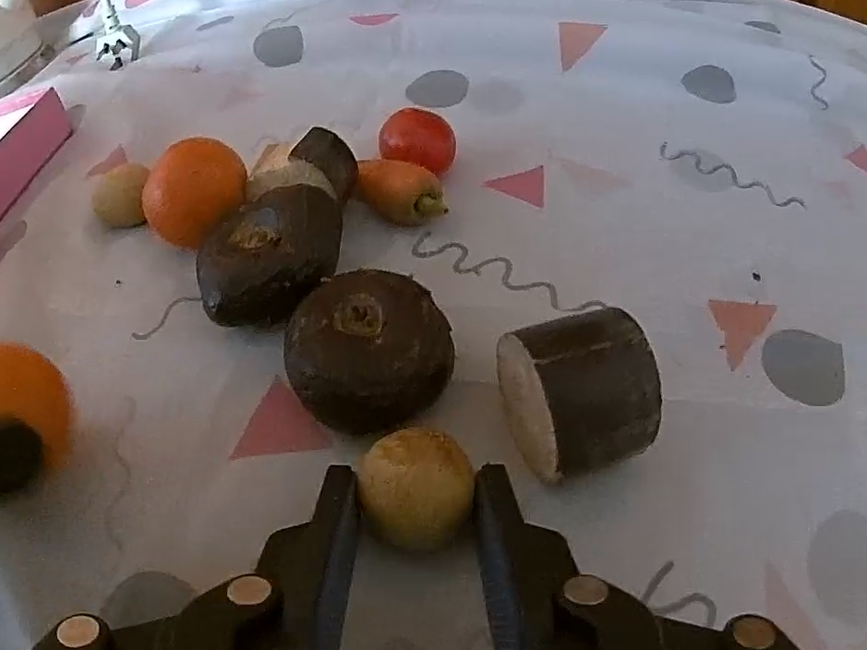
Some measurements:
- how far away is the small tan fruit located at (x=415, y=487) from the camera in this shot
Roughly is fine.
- About 11 cm.
